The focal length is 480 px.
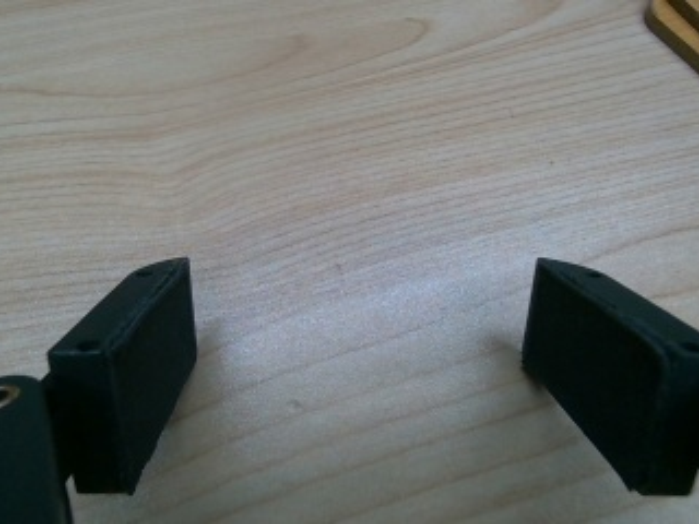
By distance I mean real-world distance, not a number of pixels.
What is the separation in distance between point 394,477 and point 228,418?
0.04 m

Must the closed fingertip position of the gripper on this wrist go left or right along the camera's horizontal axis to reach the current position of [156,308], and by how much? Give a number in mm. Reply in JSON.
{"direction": "left", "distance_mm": 31}

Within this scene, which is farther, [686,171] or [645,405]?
[686,171]

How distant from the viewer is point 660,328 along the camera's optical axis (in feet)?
0.22

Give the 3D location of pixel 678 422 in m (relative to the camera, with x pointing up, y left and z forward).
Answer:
(-0.021, -0.042, 0.065)

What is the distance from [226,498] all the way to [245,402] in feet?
0.06

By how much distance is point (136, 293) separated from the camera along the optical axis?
0.07 m

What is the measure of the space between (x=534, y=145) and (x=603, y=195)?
2.3 centimetres

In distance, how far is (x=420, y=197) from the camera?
0.414 ft

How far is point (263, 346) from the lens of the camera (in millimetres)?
104

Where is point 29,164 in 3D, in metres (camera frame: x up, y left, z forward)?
(0.027, 0.088, 0.123)

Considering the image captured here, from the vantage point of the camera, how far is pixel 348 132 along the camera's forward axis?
136mm

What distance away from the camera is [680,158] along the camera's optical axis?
13.8 cm

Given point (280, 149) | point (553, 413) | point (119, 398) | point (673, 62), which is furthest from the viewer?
point (673, 62)

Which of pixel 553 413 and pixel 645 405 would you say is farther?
pixel 553 413

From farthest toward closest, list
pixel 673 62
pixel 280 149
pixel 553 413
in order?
pixel 673 62 → pixel 280 149 → pixel 553 413

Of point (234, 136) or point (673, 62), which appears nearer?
point (234, 136)

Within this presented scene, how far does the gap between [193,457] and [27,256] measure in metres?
0.07

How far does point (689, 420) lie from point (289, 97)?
0.398 feet

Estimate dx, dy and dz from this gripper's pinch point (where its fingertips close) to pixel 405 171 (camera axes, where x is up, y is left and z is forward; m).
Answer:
(0.032, -0.014, 0.016)

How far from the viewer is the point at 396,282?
0.11 m

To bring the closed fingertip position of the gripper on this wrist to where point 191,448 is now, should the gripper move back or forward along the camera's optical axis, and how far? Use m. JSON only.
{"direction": "back", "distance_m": 0.022}

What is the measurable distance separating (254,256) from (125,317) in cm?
5.0

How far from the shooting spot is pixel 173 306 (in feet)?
0.26

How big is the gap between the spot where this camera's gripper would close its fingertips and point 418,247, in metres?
0.02

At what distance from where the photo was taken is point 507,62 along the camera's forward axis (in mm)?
155

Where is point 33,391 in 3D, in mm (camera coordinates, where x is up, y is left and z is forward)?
(-17, 41, 58)
